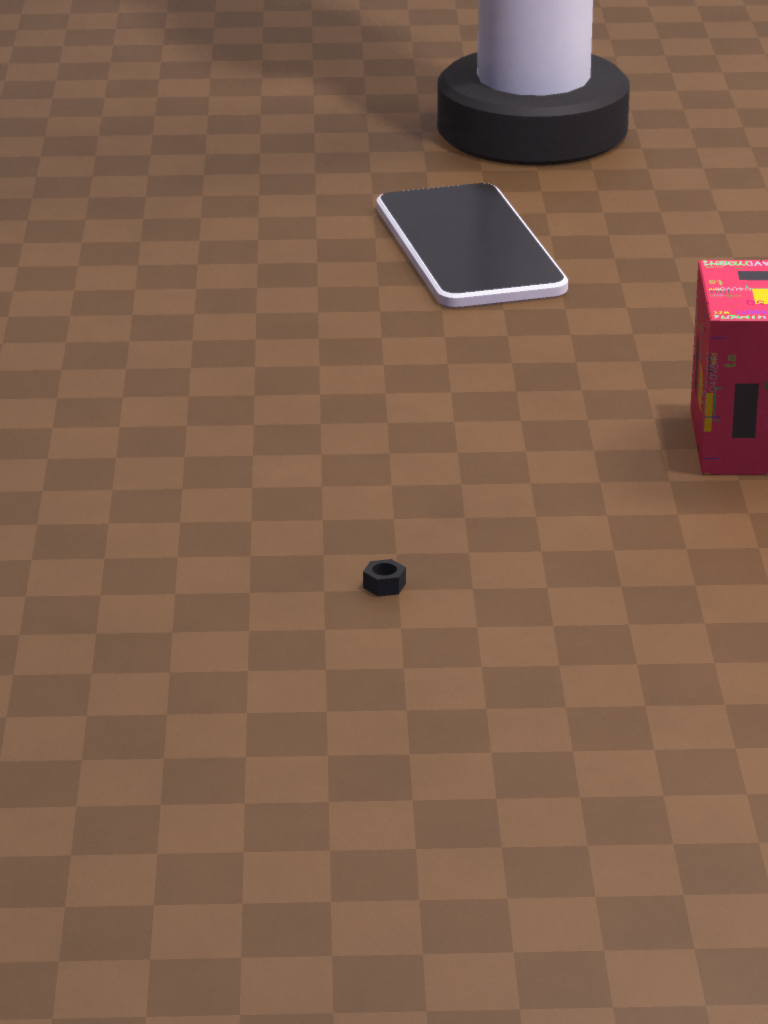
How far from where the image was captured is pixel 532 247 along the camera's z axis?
1.53 metres

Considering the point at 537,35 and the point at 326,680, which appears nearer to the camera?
the point at 326,680

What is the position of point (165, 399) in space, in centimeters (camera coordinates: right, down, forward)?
(-10.5, -5.4, 138.7)

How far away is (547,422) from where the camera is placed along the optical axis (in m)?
1.36

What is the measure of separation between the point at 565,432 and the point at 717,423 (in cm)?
8.3

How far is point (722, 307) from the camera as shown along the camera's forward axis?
129.0cm

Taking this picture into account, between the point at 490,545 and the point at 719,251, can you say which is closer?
the point at 490,545

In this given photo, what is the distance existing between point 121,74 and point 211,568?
0.62 metres

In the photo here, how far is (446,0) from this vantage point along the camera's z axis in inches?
75.09

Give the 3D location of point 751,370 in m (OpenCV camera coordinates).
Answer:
(0.164, -0.063, 1.291)

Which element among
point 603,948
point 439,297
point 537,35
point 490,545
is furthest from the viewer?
point 537,35

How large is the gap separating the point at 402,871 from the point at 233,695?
0.450ft

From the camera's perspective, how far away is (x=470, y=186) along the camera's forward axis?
1601 mm

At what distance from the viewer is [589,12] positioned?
165.1 cm

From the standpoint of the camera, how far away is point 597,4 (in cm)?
189.9

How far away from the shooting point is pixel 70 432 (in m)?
1.36

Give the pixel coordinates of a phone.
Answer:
(471,246)

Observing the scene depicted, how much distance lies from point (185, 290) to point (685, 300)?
0.846 ft
